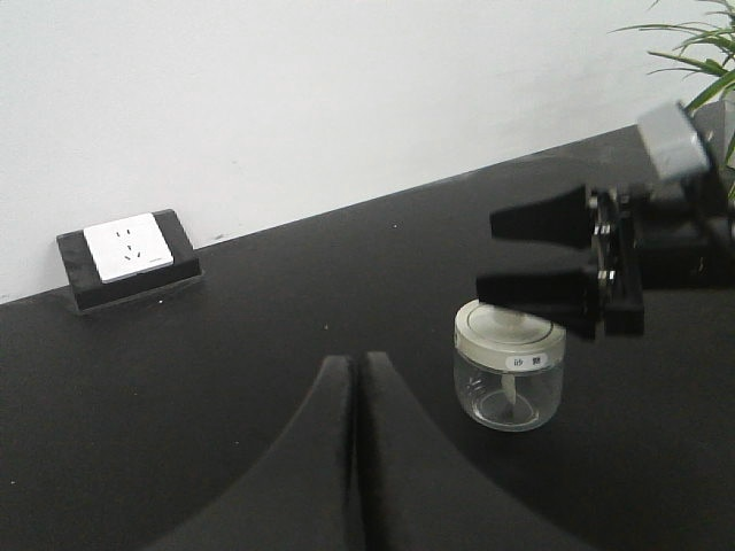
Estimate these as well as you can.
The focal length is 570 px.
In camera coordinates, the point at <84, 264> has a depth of 67.8 centimeters.
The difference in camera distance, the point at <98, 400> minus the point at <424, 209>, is -37.3 centimeters.
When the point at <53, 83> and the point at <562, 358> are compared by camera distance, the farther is the point at <53, 83>.
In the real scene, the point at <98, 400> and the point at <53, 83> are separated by 37.5 centimeters, point to point.
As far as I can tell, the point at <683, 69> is 128.7 centimeters from the camera.
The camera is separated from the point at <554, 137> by 114.7 centimeters.
